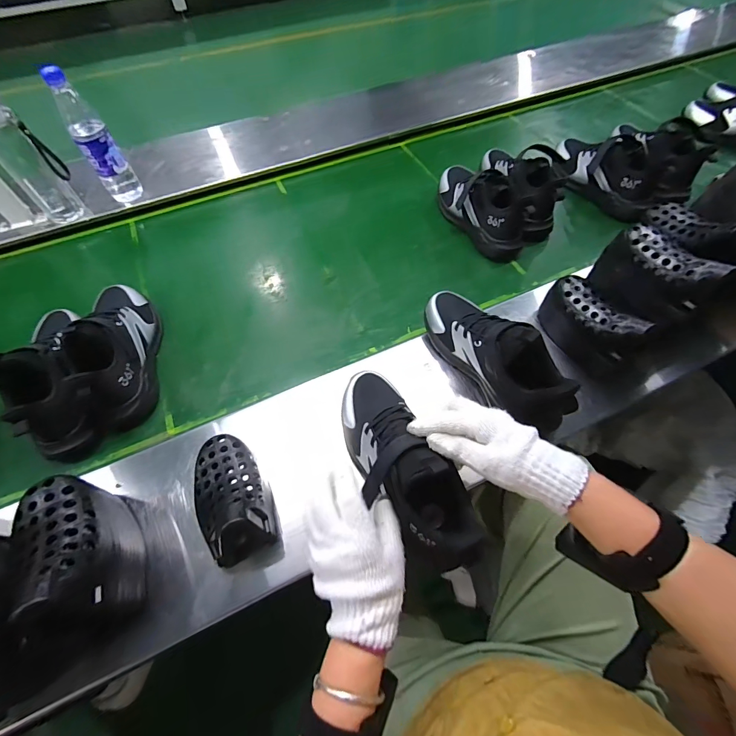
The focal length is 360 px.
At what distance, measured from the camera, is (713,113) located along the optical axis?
89.0 centimetres

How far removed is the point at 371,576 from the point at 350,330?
1.310 feet

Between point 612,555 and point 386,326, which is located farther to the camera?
point 386,326

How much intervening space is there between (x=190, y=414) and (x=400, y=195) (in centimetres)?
62.3

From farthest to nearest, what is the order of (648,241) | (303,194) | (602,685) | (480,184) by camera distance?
(303,194) > (480,184) > (648,241) > (602,685)

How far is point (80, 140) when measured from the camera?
681 mm

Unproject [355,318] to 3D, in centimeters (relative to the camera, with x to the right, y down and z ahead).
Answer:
(-2.2, -8.8, 63.7)

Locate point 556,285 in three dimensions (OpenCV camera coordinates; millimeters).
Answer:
(281, -123, 538)

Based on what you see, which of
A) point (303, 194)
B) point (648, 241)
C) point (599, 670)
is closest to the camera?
point (599, 670)

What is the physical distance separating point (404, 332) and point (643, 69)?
1.20 meters

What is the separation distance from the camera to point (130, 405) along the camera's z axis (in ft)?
1.71

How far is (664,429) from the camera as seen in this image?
810 mm

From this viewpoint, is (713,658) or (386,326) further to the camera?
(386,326)

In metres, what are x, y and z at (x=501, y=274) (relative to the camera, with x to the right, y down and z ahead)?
(0.261, -0.183, 0.706)

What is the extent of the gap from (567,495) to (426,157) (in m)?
1.06

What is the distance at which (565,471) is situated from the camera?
12.40 inches

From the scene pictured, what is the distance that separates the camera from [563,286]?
531mm

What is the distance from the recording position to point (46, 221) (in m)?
0.77

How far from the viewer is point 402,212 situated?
2.539ft

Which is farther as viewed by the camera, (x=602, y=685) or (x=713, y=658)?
(x=602, y=685)

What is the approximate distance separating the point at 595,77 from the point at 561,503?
1.34 metres

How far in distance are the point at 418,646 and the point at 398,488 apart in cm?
30.0

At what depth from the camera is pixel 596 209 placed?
78.3 centimetres
